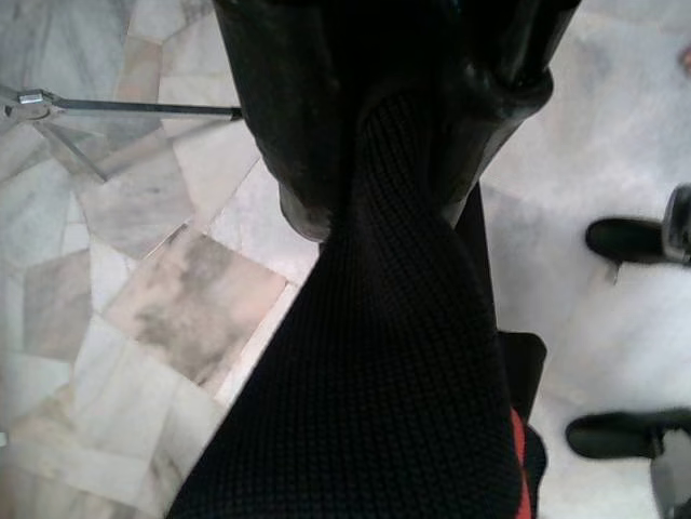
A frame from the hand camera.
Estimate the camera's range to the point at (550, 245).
It's about 71.8 centimeters away.
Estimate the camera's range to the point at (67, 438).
It's about 86.4 centimeters away.
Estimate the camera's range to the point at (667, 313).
It's about 65.6 centimeters away.
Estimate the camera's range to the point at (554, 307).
It's about 72.0 centimeters away.
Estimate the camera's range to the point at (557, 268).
It's about 71.6 centimeters away.
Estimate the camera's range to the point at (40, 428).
It's about 86.2 centimeters away.
